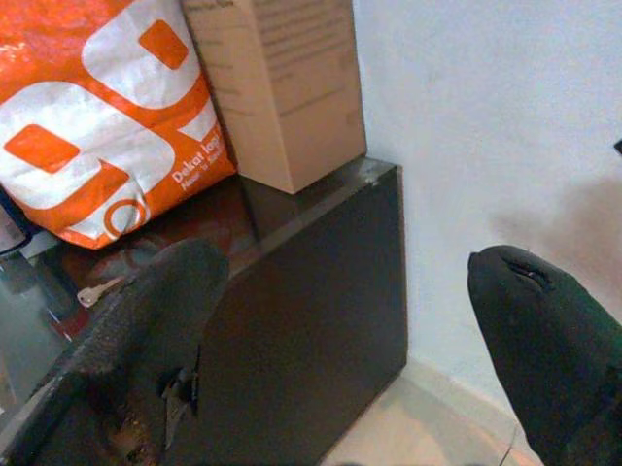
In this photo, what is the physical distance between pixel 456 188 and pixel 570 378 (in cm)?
55.9

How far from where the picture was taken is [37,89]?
44.5 cm

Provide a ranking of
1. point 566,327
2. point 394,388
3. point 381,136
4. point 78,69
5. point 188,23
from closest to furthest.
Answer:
point 566,327 → point 78,69 → point 188,23 → point 381,136 → point 394,388

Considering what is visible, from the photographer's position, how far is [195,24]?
0.52 metres

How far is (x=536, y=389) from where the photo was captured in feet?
0.24

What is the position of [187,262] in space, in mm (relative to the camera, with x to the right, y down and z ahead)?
(-27, 6, 82)

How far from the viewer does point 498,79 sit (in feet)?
1.52

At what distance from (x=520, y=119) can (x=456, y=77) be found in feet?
0.31

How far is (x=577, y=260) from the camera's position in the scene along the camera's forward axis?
1.698 ft

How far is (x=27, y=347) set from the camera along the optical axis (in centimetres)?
44.7

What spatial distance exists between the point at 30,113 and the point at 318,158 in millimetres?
362

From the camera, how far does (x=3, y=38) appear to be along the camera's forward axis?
417mm

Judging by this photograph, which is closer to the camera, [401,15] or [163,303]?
[163,303]

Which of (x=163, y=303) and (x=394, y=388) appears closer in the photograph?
(x=163, y=303)

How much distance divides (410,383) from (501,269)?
35.70 inches

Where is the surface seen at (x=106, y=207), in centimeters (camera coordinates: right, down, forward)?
(-27.7, -3.6, 52.3)

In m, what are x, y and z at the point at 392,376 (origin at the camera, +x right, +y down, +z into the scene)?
(0.175, 0.320, 0.887)

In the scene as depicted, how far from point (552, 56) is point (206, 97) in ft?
1.46

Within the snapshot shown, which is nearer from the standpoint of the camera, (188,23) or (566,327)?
(566,327)

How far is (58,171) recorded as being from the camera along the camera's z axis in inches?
19.03

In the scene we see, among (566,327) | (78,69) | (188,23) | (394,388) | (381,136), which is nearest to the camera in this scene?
(566,327)

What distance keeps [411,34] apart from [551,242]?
0.33 meters

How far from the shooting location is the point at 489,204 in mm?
565
